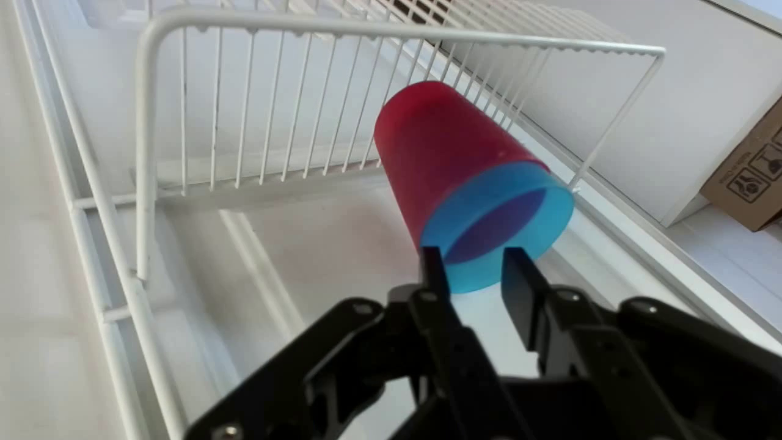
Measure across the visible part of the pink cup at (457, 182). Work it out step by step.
Real size ≈ 6.2 cm
Endpoints: (406, 224), (514, 138)
Size in pixels = sqrt((514 - 406)^2 + (224 - 138)^2) = 138 px
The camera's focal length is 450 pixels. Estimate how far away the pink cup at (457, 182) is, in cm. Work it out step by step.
Distance = focal length * real size / size in pixels = 450 * 6.2 / 138 = 20.2 cm
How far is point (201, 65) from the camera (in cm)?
33.0
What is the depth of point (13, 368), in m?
0.152
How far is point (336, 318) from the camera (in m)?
0.115
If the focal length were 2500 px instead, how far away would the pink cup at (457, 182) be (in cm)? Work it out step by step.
Distance = focal length * real size / size in pixels = 2500 * 6.2 / 138 = 112.3 cm
